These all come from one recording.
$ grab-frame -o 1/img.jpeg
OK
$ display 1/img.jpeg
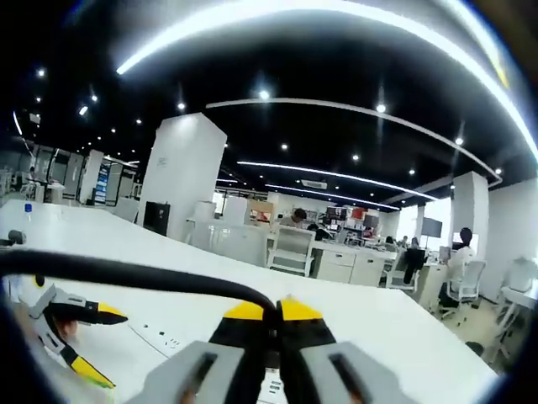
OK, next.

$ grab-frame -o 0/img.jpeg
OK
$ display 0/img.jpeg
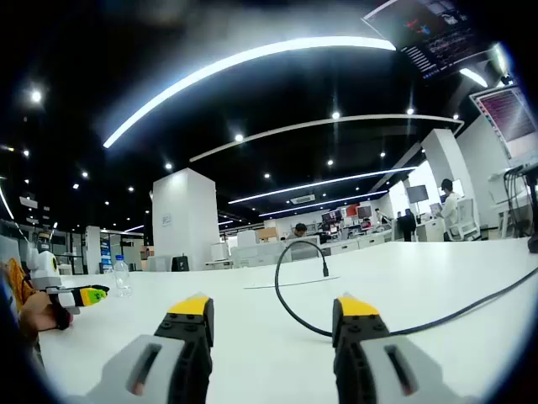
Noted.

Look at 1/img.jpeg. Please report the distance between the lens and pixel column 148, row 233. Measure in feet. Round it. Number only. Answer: 3
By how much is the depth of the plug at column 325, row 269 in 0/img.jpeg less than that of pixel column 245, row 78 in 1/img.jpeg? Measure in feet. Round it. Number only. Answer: 5
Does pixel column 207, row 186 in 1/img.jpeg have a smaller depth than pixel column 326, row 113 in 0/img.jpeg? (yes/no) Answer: No.
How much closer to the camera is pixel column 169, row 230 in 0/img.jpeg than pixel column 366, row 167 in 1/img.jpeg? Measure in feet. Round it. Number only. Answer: 4
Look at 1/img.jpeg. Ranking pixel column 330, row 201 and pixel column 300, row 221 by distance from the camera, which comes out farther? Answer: pixel column 330, row 201
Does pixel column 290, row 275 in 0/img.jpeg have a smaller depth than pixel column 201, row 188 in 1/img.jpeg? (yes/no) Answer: Yes.
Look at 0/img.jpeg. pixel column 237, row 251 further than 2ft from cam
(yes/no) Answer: Yes.
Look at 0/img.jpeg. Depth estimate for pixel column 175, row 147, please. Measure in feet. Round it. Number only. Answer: 10
